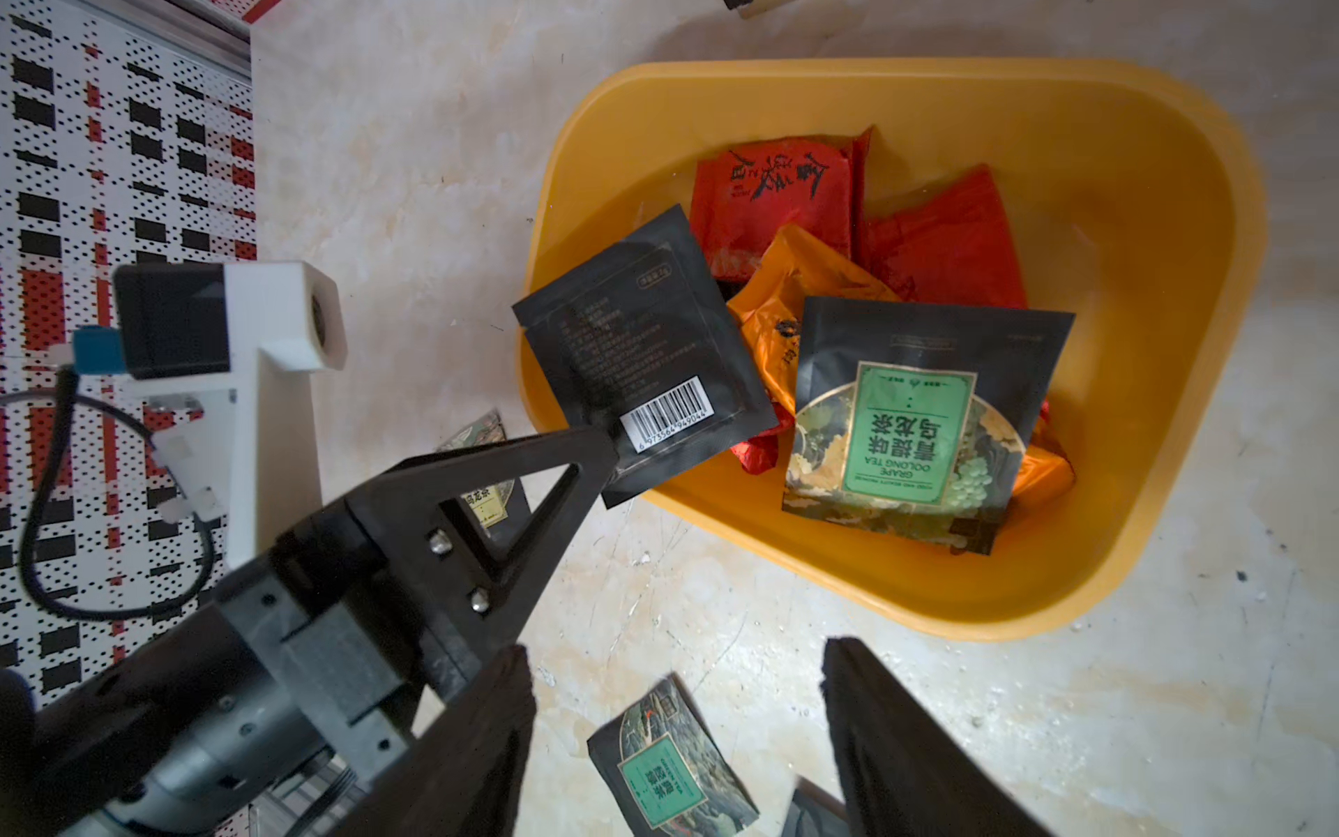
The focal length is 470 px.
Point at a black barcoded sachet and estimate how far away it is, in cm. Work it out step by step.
Location: (637, 362)
Opposite edges: (595, 256), (696, 464)
Size in pixels = sqrt((696 - 595)^2 + (464 - 256)^2) = 231 px
Real size: about 8.9 cm
Depth = focal length * real size / size in pixels = 470 * 8.9 / 231 = 18.1 cm
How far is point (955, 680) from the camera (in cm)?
20.6
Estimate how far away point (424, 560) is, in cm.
14.3
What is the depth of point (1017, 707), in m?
0.196
